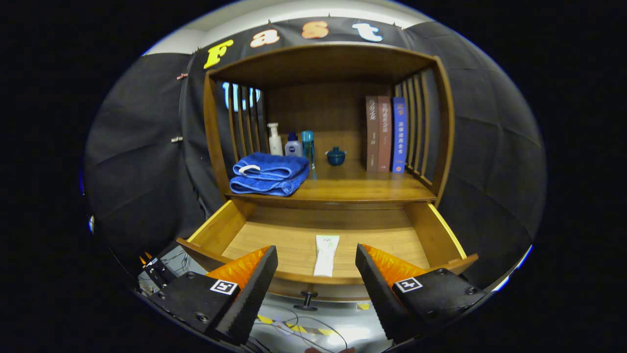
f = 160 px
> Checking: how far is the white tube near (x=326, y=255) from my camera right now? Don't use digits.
Thirty-one centimetres.
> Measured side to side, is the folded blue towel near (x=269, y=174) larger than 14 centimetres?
Yes.
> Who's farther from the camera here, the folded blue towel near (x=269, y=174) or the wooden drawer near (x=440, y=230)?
The folded blue towel.
